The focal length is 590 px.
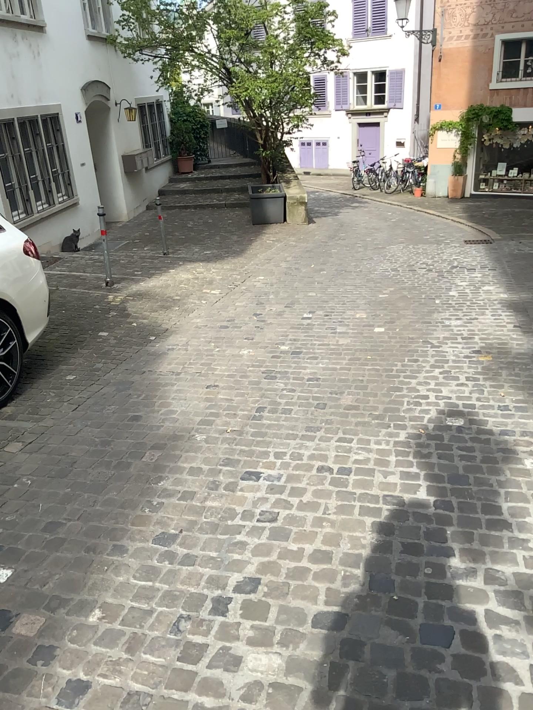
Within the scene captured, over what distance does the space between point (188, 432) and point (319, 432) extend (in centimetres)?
72

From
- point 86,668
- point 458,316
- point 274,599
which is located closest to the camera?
point 86,668

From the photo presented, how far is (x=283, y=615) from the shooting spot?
6.38 ft

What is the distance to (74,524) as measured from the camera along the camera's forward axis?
251 centimetres

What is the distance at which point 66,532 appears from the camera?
245 centimetres

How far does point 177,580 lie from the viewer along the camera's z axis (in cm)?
215

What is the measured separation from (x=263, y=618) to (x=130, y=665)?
44 centimetres

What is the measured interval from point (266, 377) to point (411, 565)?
2017 millimetres

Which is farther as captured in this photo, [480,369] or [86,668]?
[480,369]

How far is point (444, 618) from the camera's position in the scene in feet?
6.21

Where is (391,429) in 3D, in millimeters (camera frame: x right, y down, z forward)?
(672, 441, 3146)

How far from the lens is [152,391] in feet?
12.7

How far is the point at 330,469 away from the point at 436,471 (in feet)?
1.59

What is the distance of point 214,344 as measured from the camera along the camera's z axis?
15.4ft

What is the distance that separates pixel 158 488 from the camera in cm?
275

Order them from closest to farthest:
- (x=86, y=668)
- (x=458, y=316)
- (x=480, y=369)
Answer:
1. (x=86, y=668)
2. (x=480, y=369)
3. (x=458, y=316)

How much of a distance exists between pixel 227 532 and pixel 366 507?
593 mm

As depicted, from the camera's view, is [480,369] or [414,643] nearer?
[414,643]

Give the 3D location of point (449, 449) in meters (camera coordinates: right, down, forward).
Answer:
(0.91, 0.50, 2.91)

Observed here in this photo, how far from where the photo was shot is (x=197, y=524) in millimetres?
2465

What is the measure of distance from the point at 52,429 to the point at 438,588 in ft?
7.57

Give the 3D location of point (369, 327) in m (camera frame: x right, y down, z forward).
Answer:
(0.85, -0.16, 4.86)

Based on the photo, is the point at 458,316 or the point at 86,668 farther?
the point at 458,316
